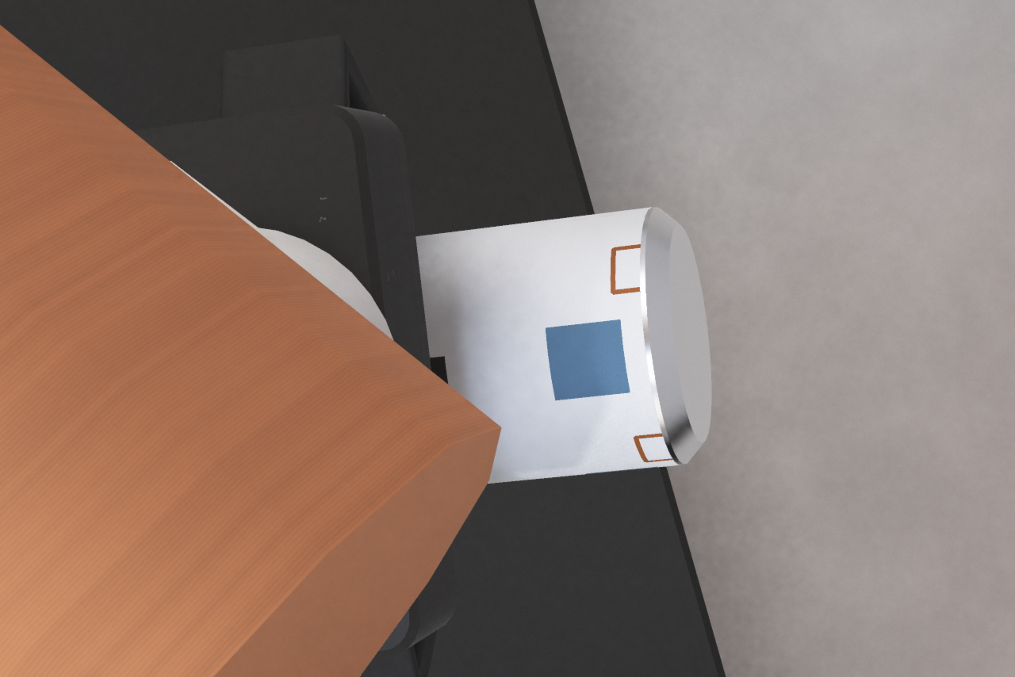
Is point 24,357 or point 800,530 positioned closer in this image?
point 24,357

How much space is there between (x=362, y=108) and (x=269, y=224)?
0.055 metres

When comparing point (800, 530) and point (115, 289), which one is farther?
point (800, 530)

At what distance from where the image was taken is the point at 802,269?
4.433 feet

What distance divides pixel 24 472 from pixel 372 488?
34mm

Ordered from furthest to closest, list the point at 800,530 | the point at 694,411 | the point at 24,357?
the point at 800,530 > the point at 694,411 > the point at 24,357

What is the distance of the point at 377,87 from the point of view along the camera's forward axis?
65.4 centimetres

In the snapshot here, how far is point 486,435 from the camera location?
0.249m

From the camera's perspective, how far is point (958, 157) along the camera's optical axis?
1.354 meters

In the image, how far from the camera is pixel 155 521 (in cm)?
20.9

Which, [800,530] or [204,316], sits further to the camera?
[800,530]

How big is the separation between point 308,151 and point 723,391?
37.91 inches

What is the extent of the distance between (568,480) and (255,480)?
42.3 centimetres

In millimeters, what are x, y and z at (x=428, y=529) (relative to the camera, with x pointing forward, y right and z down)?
(260, -9, 22)

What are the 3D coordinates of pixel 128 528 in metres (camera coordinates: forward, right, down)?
(0.208, -0.035, 0.017)

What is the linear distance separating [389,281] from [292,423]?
0.592 feet

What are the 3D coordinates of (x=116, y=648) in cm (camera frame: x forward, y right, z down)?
(20.3, -3.5, 2.8)

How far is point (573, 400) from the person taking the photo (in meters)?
0.445

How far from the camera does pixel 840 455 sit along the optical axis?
133.4 centimetres

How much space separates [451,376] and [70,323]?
0.233m

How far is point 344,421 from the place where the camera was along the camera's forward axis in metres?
0.226

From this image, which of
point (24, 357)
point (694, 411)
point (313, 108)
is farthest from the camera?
point (694, 411)

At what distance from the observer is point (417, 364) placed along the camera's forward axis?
254 mm
